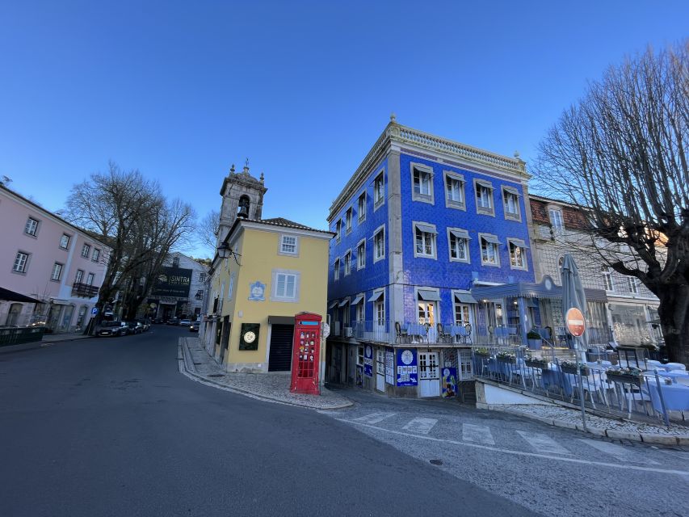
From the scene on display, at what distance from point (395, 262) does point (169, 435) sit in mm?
12414

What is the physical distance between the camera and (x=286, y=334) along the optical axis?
15312 mm

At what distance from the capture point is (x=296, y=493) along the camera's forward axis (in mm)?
3658

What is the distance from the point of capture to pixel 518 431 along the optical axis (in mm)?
7113

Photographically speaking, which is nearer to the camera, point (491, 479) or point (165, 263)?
point (491, 479)

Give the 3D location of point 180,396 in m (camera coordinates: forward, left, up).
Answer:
(8.94, 5.02, -4.22)

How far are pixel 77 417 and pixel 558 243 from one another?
2556cm

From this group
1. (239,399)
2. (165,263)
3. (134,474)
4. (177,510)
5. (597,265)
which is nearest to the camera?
(177,510)

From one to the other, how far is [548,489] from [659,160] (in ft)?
40.4

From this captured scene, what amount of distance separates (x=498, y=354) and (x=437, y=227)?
7.94 metres

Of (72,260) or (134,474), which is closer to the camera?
(134,474)

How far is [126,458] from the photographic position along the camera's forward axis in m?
4.41

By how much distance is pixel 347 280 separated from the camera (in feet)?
71.9

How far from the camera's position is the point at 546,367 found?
10008 millimetres

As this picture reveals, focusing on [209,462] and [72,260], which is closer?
[209,462]

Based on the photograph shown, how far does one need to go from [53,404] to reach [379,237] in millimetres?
15122

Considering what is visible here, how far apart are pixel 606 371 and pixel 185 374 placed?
51.1 ft

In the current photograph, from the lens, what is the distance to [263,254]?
15.6 metres

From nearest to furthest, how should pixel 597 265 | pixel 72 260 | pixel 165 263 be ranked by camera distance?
pixel 597 265 → pixel 72 260 → pixel 165 263

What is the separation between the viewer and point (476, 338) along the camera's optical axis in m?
15.7

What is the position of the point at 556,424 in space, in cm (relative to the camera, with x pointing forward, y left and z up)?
(780, -568, -444)

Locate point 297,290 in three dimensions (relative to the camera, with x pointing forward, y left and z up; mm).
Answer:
(15797, 2537, -1728)

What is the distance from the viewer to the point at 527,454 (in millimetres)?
5457
